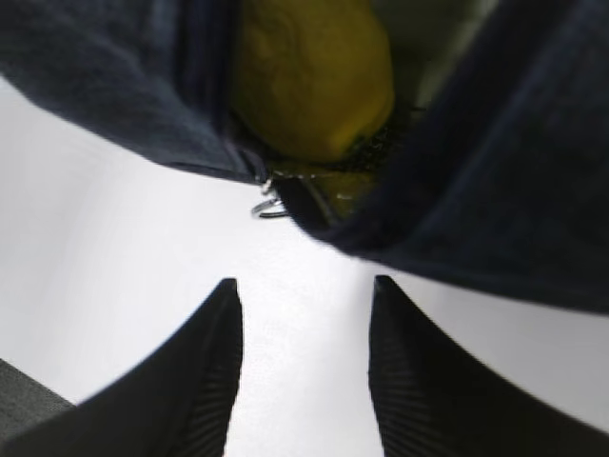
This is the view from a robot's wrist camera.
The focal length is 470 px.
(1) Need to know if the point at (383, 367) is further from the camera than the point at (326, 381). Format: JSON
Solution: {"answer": false}
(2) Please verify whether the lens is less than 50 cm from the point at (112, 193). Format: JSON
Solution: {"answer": true}
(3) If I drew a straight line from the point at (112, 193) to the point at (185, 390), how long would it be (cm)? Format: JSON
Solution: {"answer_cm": 20.2}
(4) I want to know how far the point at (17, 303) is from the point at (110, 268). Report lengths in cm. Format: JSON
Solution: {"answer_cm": 6.7}
